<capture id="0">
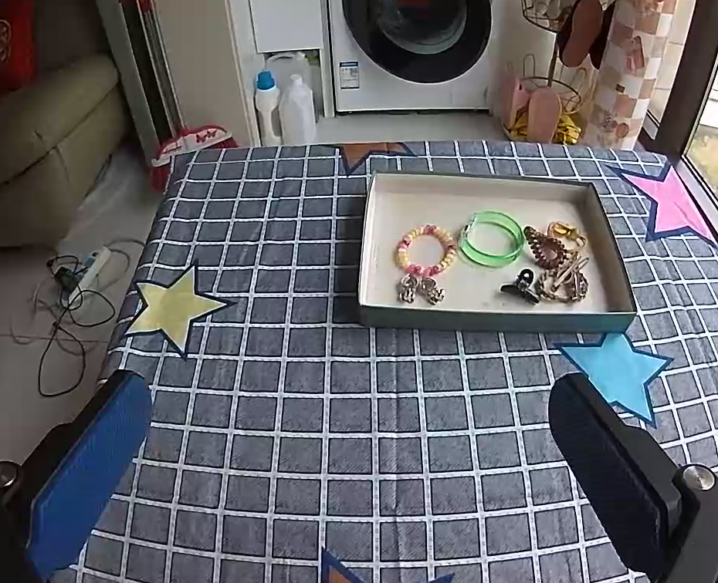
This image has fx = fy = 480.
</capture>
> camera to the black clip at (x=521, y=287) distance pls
48.3 centimeters from the camera.
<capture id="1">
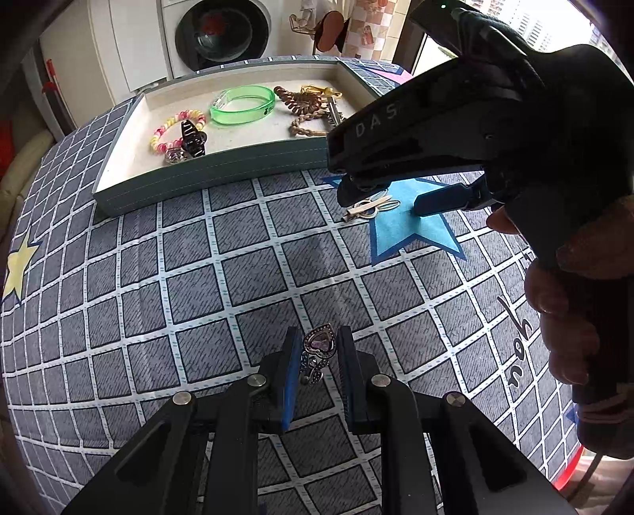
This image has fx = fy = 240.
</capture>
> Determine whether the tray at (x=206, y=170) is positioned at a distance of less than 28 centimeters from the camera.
yes
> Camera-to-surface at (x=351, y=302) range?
15.7 centimeters from the camera.
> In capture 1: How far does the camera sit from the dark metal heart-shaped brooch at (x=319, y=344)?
12.4 centimeters from the camera.
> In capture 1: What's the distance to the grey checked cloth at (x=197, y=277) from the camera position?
Approximately 15.2 centimeters.
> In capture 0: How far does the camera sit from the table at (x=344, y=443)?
Approximately 40.5 centimeters.
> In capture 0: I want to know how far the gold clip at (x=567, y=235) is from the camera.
The gold clip at (x=567, y=235) sits about 54.0 centimeters away.
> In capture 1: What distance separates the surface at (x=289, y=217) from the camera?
Roughly 17.8 centimeters.
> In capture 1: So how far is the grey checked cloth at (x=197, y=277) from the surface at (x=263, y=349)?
Roughly 6.6 centimeters.
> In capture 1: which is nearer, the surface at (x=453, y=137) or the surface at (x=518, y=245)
The surface at (x=453, y=137) is closest.
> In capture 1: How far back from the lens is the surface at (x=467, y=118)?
Around 5.2 centimeters.
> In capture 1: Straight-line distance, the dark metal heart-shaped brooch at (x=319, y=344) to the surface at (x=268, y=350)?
Close to 3.5 centimeters.
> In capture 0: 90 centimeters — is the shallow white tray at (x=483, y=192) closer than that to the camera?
yes
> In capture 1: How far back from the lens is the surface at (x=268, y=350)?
13.9 centimeters, roughly.
